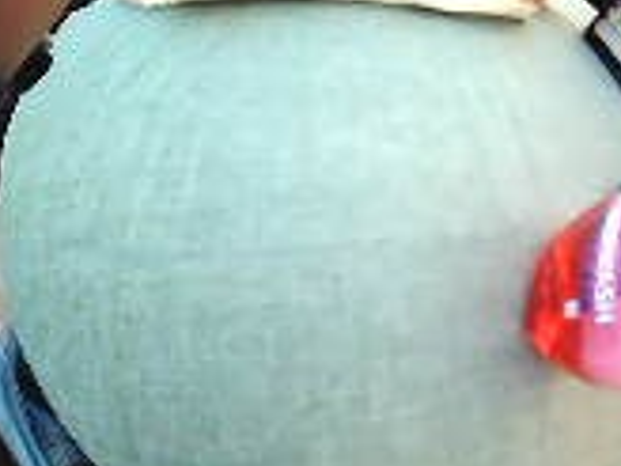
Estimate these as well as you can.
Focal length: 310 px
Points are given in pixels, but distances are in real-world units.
From the point at (217,282), how far is the point at (213,229)? Answer: 22 mm.
Tell me by how much the point at (467,58) is farther from the camera than the point at (244,365). Answer: 64 mm.
how far is it the point at (467,58) to the point at (244,365) Answer: 225 mm.
What's the camera's distance to the point at (543,255)? Answer: 121 mm.
What's the 3D distance the point at (475,316) to the point at (418,384)? Answer: 39 mm.
How far into the scene is the point at (217,282), counting from the camera? Answer: 120 mm.
depth from camera for the point at (475,316) Answer: 117 mm.
Tell me how far into the scene the point at (418,384) sits, measured from the camera. Answer: 108 mm.
